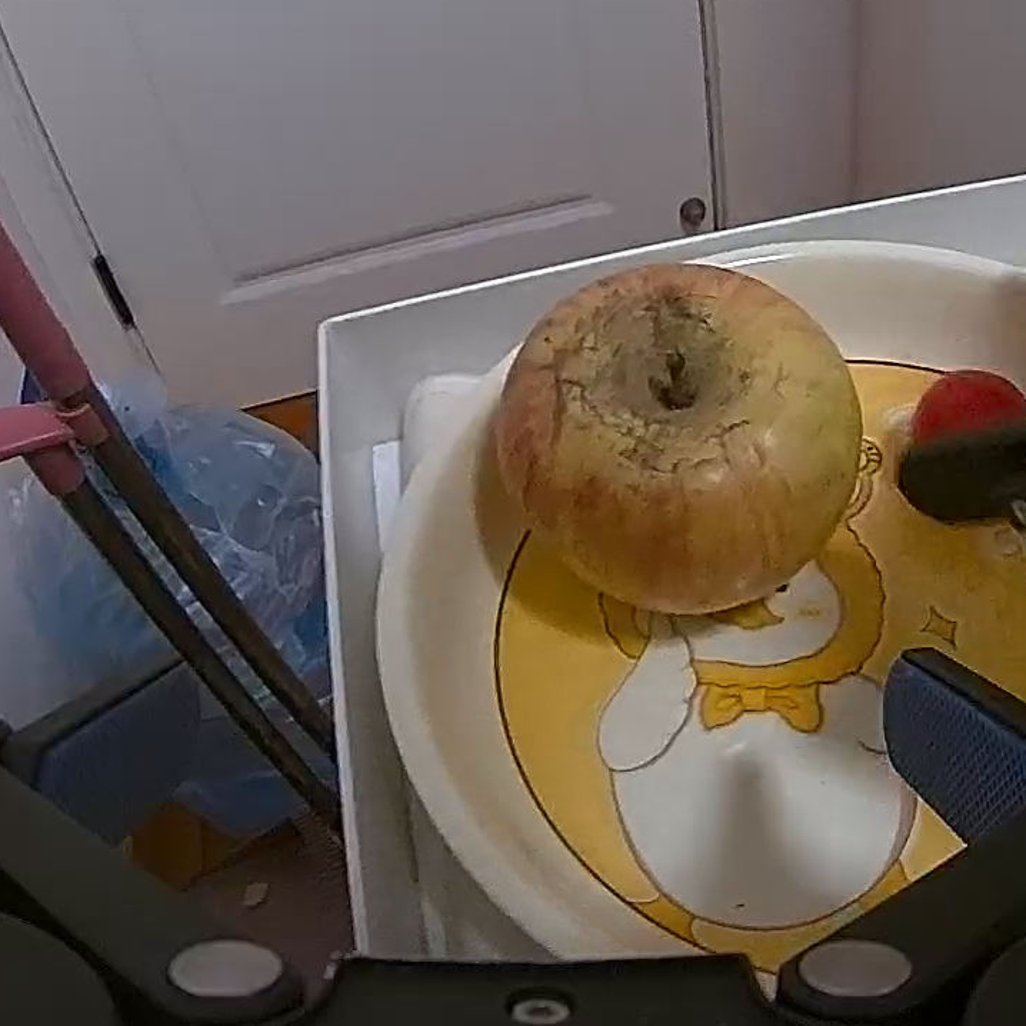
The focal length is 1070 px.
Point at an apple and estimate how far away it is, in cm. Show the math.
Position in the image: (679, 426)
Endpoints: (561, 301), (804, 563)
Size in pixels = √((804 - 561)² + (563 - 301)²) = 357 px
Physical size ≈ 7.0 cm
Depth = focal length × physical size / size in pixels = 1070 × 7.0 / 357 = 21.0 cm
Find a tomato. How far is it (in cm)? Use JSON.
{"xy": [949, 400], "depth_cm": 23.3}
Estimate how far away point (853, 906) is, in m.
0.178
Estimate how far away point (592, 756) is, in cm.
20.9
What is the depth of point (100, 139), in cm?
110.0
